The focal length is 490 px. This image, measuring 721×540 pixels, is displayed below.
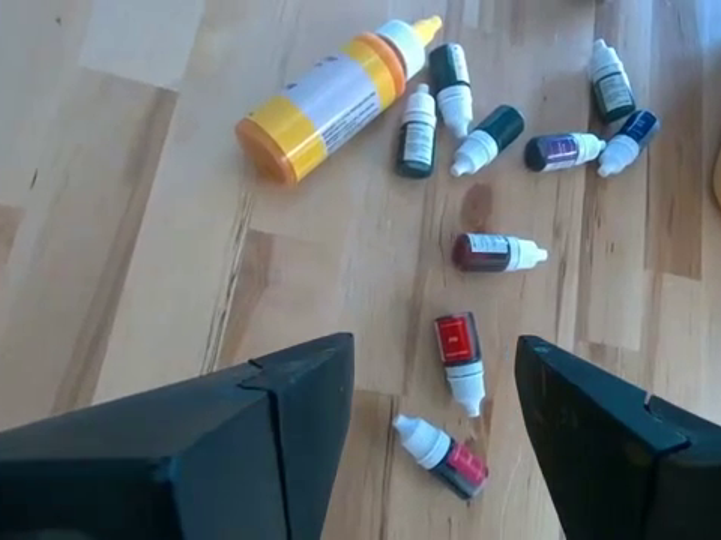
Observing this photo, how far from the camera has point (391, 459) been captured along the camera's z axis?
8.82 inches

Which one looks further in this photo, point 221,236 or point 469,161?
point 469,161

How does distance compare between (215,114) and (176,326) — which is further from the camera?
(215,114)

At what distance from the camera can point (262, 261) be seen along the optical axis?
8.96 inches

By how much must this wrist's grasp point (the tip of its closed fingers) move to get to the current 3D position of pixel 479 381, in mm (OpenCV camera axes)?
(38, 33, 117)

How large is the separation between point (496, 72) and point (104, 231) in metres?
0.22

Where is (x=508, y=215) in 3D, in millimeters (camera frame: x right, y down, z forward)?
(81, -30, 261)

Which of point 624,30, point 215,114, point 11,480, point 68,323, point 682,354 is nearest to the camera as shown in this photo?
point 11,480

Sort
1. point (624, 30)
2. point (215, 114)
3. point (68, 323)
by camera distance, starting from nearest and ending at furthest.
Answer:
1. point (68, 323)
2. point (215, 114)
3. point (624, 30)

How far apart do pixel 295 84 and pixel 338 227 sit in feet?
0.22

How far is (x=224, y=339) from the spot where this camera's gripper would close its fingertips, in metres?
0.14

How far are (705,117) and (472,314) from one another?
22.8cm

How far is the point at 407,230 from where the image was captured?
24.6 centimetres

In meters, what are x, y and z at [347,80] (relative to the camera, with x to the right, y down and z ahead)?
(-0.005, -0.084, 0.216)

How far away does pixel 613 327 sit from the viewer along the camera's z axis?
0.26 meters

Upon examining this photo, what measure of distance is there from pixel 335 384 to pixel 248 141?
15.8cm

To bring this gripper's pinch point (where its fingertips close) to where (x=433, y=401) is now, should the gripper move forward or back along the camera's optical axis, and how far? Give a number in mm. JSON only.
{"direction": "forward", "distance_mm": 125}

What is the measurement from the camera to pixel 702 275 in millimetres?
284

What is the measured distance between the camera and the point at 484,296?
0.25 metres

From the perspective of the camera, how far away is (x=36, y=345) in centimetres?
20.2

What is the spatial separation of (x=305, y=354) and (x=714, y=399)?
28.8 centimetres

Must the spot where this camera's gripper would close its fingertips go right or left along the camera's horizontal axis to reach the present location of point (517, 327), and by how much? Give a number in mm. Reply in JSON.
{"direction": "right", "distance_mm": 64}

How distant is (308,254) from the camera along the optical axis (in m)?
0.23

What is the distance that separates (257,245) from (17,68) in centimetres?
12.6

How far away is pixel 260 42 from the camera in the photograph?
0.25 m

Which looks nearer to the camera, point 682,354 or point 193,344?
point 193,344

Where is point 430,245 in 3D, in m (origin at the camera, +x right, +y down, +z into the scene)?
(0.036, -0.013, 0.248)
